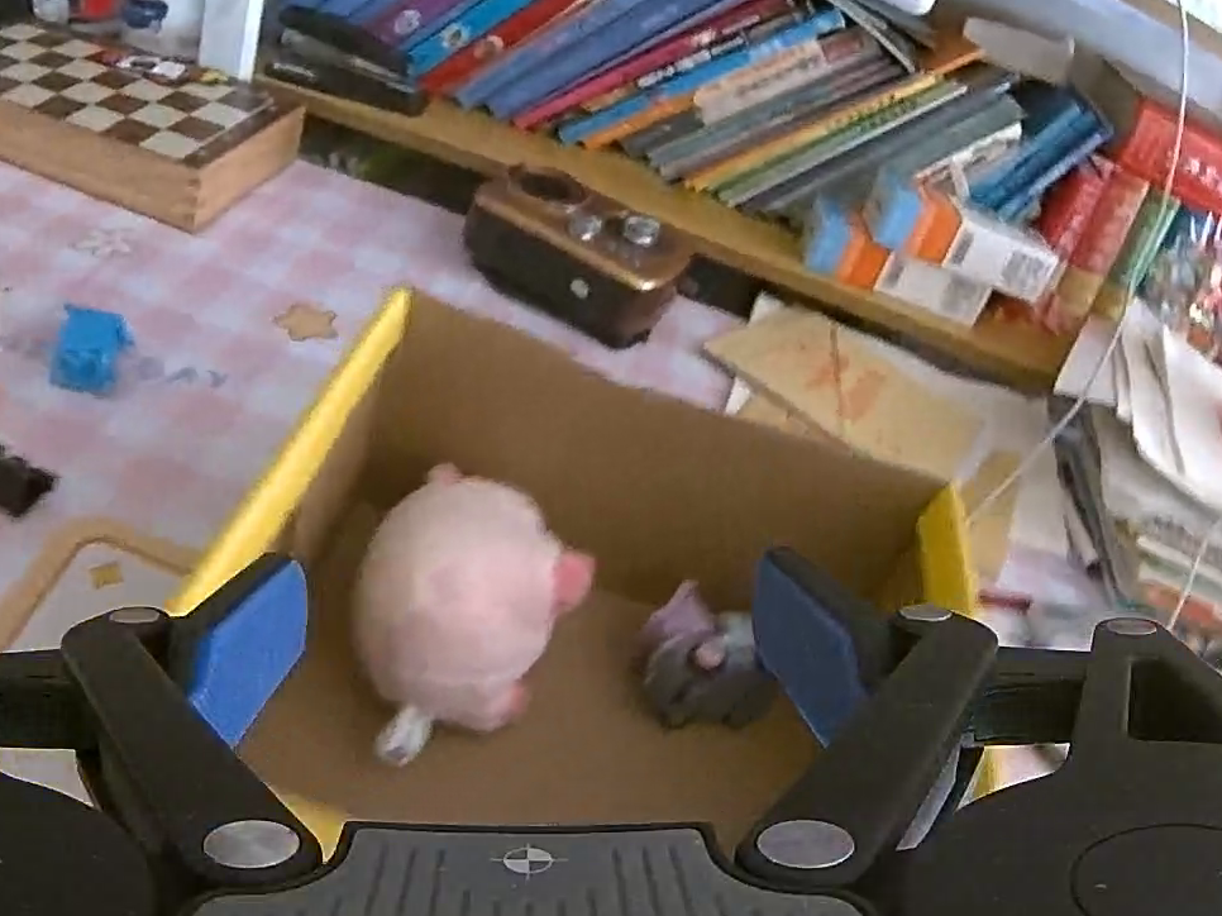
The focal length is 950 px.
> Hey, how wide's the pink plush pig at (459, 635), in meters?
About 0.071 meters.
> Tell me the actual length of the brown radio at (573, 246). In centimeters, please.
About 13.7 centimeters.
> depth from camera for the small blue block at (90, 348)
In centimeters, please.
About 42.5 centimeters.
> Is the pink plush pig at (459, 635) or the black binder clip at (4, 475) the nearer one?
The pink plush pig.
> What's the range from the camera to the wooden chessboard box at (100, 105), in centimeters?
About 57.8 centimeters.
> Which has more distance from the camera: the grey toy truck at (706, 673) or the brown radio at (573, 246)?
The brown radio.
